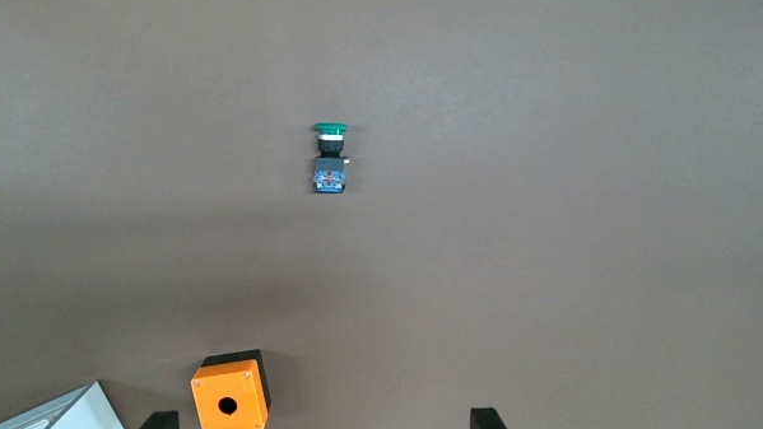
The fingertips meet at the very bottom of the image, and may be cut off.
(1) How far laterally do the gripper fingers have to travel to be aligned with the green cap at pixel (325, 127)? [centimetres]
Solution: left by 2.2
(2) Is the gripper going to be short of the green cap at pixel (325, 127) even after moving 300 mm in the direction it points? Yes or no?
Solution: Yes
